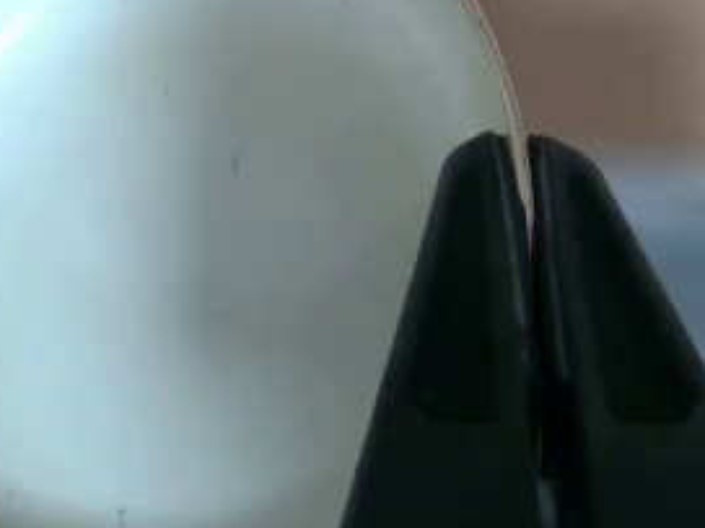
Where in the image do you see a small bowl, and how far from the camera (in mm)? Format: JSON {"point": [123, 216], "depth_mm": 175}
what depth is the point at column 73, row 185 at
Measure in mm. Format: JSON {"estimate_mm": 177}
